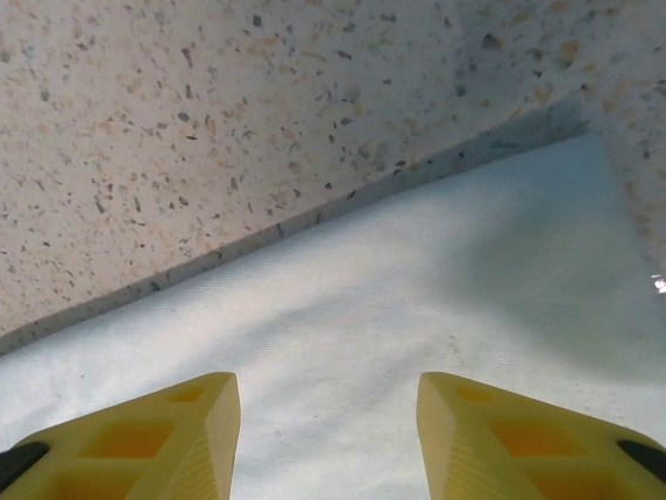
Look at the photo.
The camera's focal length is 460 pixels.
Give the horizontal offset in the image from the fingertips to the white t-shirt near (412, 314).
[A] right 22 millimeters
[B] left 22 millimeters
A
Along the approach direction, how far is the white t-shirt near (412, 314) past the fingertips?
27 millimeters
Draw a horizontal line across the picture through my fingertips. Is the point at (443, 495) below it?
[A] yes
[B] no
A
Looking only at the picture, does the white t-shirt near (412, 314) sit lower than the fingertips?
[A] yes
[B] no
B
